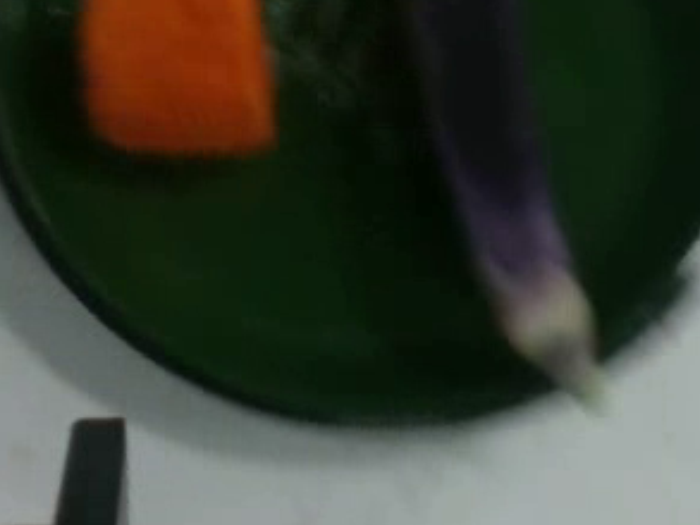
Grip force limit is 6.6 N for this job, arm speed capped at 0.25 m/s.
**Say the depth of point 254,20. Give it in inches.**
14.5

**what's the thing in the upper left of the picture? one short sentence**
It's a blurry orange chunk with a squarish end.

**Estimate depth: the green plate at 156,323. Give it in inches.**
14.7

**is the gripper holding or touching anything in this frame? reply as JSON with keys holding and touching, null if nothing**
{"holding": null, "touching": null}

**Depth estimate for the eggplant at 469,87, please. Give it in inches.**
14.9

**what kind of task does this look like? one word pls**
Pick-and-place

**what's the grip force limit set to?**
6.6 N

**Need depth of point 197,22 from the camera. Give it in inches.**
14.4

